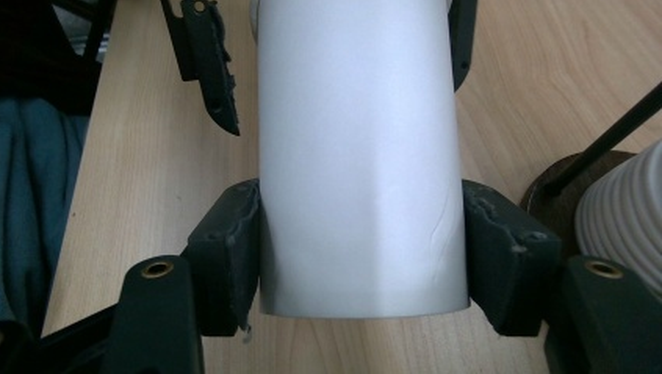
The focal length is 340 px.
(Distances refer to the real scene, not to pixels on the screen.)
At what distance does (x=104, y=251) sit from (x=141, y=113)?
9.2 cm

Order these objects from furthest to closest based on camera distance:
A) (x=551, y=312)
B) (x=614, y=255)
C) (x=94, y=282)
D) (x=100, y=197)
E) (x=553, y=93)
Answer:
(x=553, y=93) → (x=100, y=197) → (x=94, y=282) → (x=614, y=255) → (x=551, y=312)

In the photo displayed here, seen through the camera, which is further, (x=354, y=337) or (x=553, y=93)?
(x=553, y=93)

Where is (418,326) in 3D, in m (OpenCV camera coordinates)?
(0.041, 0.066, 0.160)

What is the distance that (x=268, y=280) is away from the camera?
7.8 centimetres

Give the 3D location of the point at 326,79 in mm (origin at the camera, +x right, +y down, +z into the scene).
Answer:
(-1, -23, 74)

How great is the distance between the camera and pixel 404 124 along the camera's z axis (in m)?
0.073

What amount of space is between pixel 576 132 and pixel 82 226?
29.4 centimetres

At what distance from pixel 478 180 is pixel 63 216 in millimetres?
249

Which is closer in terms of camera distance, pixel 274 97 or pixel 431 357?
pixel 274 97

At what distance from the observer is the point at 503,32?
24.5 cm

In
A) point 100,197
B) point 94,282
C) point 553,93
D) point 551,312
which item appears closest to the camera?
point 551,312

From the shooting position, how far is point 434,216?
0.243 feet

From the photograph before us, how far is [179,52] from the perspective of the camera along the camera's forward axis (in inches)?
3.94

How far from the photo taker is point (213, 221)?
7.2cm

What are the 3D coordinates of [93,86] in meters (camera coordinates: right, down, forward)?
(-0.196, -0.082, 0.276)

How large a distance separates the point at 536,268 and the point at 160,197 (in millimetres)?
189

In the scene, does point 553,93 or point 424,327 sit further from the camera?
point 553,93

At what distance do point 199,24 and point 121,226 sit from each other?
0.140 m

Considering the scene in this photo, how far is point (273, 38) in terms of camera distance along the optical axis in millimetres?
82

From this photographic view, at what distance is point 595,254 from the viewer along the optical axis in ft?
0.501

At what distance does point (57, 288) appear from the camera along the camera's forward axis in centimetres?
17.3

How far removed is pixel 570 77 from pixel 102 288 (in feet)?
1.007
